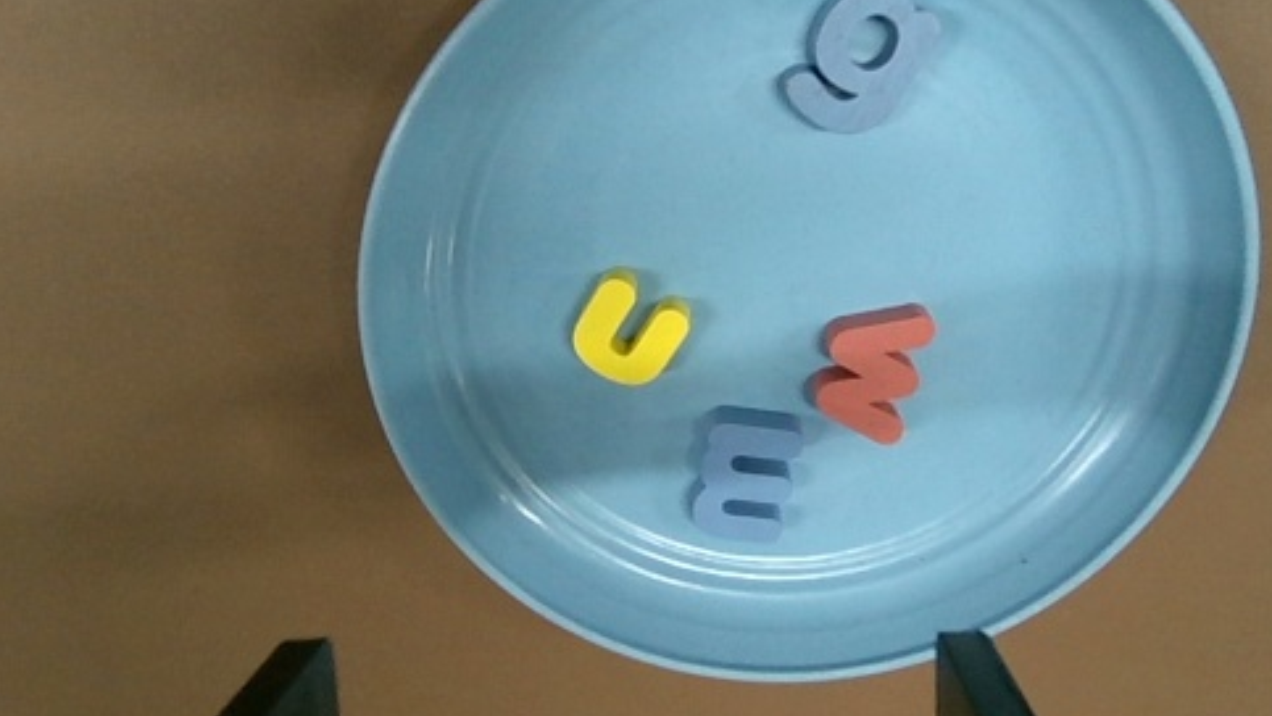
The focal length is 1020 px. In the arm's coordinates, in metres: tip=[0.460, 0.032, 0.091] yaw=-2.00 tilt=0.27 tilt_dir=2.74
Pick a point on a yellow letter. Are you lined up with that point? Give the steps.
Yellow letter: pixel (607, 335)
Going straight down, the gripper lands at: (654, 377)
Gap right in the picture ≈ -0.010 m
Gap up in the picture ≈ 0.015 m
Picture right, in the arm's axes = (cos(yaw), sin(yaw)) = (cos(-2.00), sin(-2.00)) = (-0.416, -0.909)
Picture up, in the arm's axes = (-sin(yaw), cos(yaw)) = (0.909, -0.416)
Move = gap right × picture right + gap up × picture up = -0.010 × (-0.416, -0.909) + 0.015 × (0.909, -0.416) = (0.018, 0.003) m
Goal = tip + move = (0.460, 0.032) + (0.018, 0.003) = (0.478, 0.035) m
Distance to move = √(0.018² + 0.003²) = 0.018 m
Lined up (within 0.02 m)? 0.018 < 0.02, so yes
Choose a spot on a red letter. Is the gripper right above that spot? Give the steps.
Red letter: pixel (873, 369)
Going straight down, the gripper lands at: (654, 377)
Gap right in the picture ≈ 0.053 m
Gap up in the picture ≈ 0.005 m
Picture right, in the arm's axes = (cos(yaw), sin(yaw)) = (cos(-2.00), sin(-2.00)) = (-0.416, -0.909)
Picture up, in the arm's axes = (-sin(yaw), cos(yaw)) = (0.909, -0.416)
Move = gap right × picture right + gap up × picture up = 0.053 × (-0.416, -0.909) + 0.005 × (0.909, -0.416) = (-0.018, -0.050) m
Goal = tip + move = (0.460, 0.032) + (-0.018, -0.050) = (0.442, -0.018) m
Distance to move = √((-0.018)² + (-0.050)²) = 0.053 m
Lined up (within 0.02 m)? 0.053 ≥ 0.02, so no
